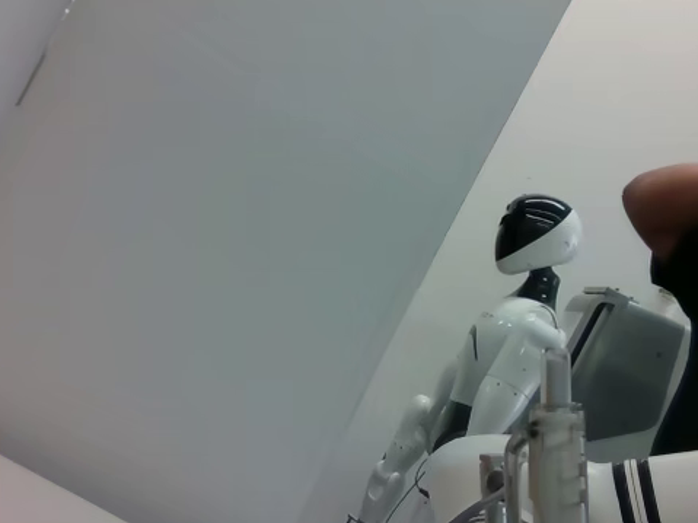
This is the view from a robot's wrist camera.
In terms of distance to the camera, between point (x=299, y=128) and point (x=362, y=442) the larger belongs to point (x=362, y=442).
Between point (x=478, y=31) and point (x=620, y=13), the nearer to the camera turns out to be point (x=478, y=31).
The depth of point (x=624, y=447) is 1889 mm.
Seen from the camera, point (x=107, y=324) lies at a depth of 794 mm.
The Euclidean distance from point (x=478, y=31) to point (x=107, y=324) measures 425 mm.
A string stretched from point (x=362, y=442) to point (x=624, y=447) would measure 835 mm.
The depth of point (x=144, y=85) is 800 mm.
